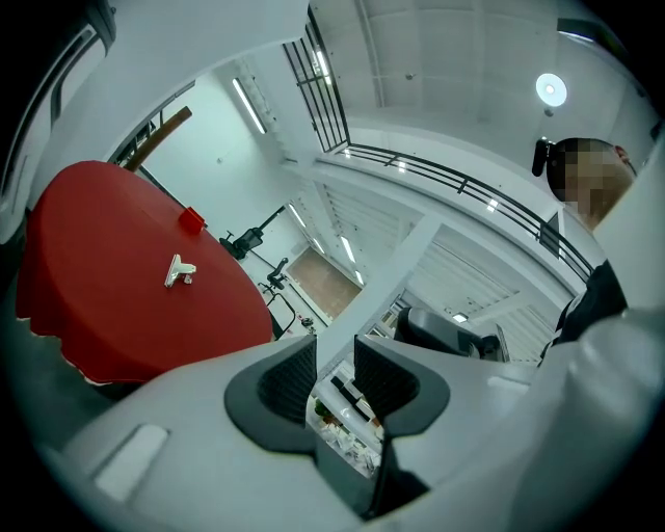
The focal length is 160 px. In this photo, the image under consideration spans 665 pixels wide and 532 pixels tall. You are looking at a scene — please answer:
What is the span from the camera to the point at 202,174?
2394 millimetres

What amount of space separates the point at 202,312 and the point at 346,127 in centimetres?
391.4

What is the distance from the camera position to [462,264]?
6.473ft

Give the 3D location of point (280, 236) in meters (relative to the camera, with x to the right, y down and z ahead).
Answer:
(-2.525, -1.246, 6.956)

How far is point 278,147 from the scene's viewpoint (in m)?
3.148

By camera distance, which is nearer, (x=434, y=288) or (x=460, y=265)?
(x=460, y=265)

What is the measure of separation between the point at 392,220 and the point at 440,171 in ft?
4.087

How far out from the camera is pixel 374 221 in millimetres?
3029

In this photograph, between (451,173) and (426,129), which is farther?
(426,129)

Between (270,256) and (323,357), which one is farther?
(270,256)

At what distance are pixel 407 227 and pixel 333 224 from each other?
2.469 m

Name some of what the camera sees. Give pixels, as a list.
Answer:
- clip (178, 273)

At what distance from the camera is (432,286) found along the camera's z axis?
3121 millimetres

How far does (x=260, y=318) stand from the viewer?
664mm

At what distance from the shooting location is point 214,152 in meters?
2.317

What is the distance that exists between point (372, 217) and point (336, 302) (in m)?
4.386

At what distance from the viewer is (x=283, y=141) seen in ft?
9.497

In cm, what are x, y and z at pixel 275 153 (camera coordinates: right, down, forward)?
(-142.3, -266.4, 320.4)
